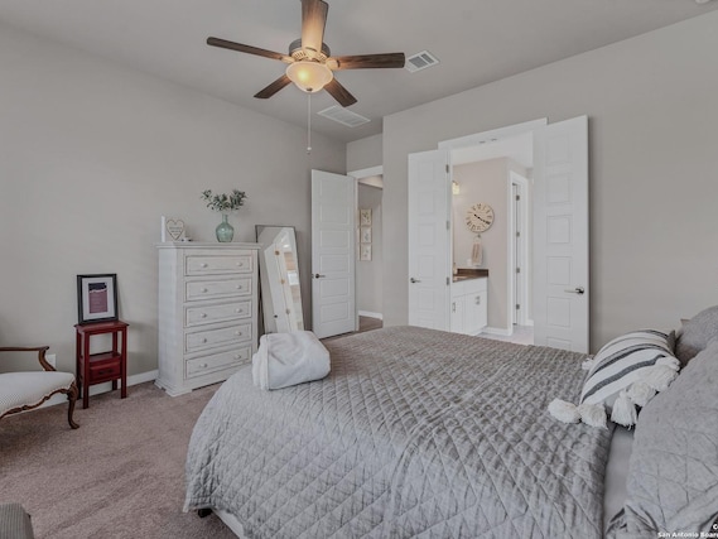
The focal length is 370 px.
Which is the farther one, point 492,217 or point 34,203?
point 492,217

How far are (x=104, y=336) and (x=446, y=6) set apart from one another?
3.81 m

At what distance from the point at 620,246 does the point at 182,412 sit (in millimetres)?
3758

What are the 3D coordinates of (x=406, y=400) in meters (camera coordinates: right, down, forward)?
(0.18, 0.48, 1.34)

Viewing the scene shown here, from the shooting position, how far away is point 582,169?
120 inches

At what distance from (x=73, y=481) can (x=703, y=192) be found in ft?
14.6

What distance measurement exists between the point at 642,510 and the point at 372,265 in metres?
6.62

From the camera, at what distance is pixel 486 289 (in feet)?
18.8

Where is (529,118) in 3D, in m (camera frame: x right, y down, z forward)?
(1.60, -1.42, 3.43)

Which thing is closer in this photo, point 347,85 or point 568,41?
point 568,41

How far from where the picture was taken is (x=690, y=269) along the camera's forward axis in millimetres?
2698

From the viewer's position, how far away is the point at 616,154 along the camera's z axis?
2994 millimetres

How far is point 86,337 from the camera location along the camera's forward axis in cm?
293

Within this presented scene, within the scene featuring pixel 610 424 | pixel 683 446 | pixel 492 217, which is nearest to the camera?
pixel 683 446

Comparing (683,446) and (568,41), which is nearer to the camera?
(683,446)

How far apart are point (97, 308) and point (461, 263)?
4.97 meters

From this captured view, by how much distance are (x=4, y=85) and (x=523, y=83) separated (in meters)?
4.28

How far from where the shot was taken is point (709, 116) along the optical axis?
2.62 metres

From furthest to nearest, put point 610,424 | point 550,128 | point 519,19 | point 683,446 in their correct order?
point 550,128 > point 519,19 > point 610,424 > point 683,446

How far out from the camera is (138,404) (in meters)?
3.02

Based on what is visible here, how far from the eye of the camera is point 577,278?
3075 millimetres

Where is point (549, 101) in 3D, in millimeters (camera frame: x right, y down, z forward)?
(1734, -1527, 3318)

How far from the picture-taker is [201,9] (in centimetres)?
254
